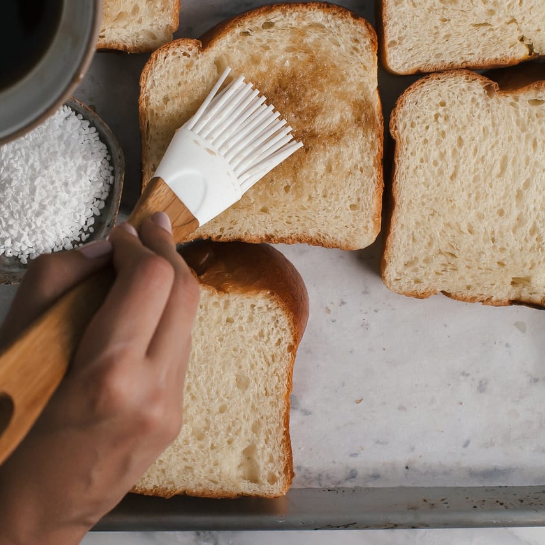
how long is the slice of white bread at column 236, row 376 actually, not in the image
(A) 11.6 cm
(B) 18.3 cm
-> A
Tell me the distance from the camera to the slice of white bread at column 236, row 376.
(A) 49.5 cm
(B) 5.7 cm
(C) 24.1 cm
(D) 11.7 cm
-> A
